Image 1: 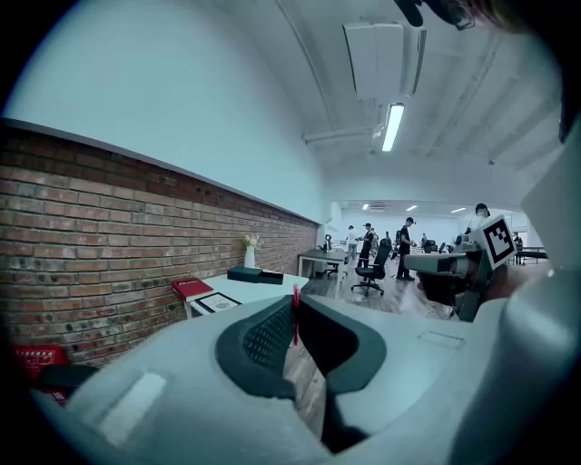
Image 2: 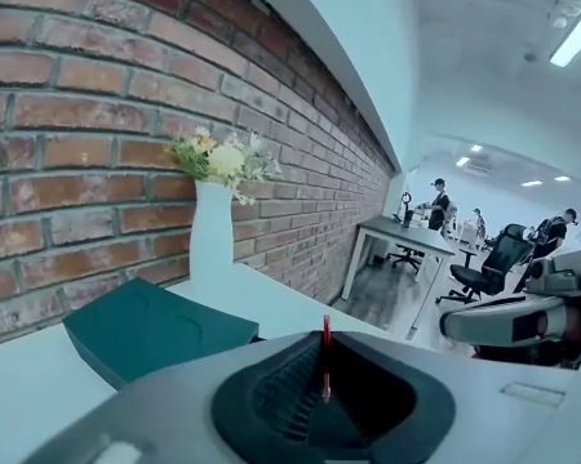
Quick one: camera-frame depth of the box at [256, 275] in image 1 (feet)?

3.1 feet

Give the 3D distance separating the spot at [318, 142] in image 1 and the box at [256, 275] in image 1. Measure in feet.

8.0 feet

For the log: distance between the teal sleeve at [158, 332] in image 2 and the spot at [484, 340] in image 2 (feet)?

1.1 feet

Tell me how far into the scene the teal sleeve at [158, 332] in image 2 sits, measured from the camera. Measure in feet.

0.7 feet

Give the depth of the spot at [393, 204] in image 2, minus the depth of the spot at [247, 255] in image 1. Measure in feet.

4.3 feet

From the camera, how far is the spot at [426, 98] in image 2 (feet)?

6.3 feet

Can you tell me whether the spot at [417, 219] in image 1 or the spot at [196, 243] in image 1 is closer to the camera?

the spot at [196, 243] in image 1

